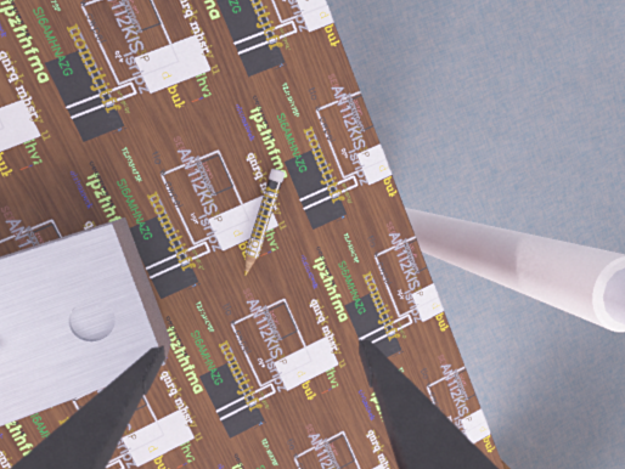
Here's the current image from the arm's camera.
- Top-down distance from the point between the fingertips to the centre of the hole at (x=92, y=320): 5.5 inches
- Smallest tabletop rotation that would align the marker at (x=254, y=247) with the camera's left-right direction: 72°
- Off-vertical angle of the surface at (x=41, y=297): 90°
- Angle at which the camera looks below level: 75°
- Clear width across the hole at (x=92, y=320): 1.4 inches
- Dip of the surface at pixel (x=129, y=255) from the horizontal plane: 89°
